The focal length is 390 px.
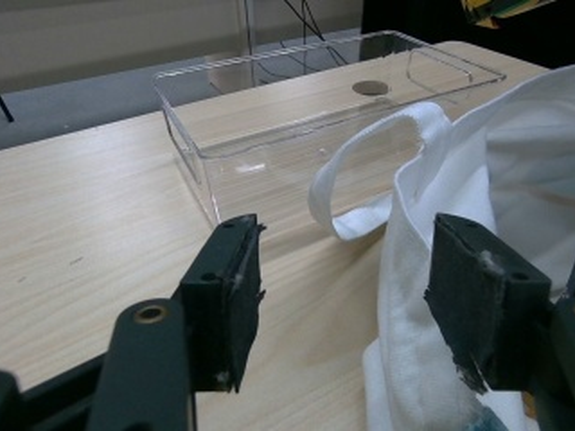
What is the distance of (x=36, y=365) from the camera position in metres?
0.22

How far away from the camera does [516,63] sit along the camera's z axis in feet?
1.76

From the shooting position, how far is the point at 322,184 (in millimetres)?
206

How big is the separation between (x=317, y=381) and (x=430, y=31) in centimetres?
135.5

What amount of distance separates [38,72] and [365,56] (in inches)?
50.00

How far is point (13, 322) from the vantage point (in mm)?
241

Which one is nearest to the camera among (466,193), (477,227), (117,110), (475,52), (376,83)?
(477,227)

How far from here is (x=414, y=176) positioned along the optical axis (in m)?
0.16

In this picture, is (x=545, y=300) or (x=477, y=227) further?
(x=477, y=227)

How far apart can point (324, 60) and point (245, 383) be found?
31.5cm

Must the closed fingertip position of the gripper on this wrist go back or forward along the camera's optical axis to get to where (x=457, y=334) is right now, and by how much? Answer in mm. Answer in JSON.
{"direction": "back", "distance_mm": 27}

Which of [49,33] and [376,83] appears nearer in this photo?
[376,83]

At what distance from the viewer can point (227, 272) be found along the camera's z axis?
77 mm

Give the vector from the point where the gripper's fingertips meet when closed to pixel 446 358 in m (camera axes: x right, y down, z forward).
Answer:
(0.026, 0.031, -0.009)

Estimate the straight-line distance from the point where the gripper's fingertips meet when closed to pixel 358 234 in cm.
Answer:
15.2

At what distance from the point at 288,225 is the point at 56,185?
0.682 ft

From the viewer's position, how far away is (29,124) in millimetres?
1768

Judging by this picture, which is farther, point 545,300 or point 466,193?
point 466,193

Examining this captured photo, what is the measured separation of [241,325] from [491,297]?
0.164ft

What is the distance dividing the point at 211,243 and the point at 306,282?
0.554ft

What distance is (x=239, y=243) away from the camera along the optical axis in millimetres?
89

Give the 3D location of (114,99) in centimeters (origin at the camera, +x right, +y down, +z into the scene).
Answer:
(-84.0, -56.5, 195.7)

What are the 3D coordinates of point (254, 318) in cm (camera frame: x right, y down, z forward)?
(-0.8, 2.5, 9.4)

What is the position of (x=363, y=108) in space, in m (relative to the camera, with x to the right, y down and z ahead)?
(0.088, -0.123, 0.443)

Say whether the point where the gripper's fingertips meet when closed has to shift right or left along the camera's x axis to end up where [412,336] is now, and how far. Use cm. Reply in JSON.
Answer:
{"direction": "right", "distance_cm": 2.0}

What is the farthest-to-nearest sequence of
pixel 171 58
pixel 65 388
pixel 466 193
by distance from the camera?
pixel 171 58 > pixel 466 193 > pixel 65 388

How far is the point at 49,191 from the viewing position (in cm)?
34.1
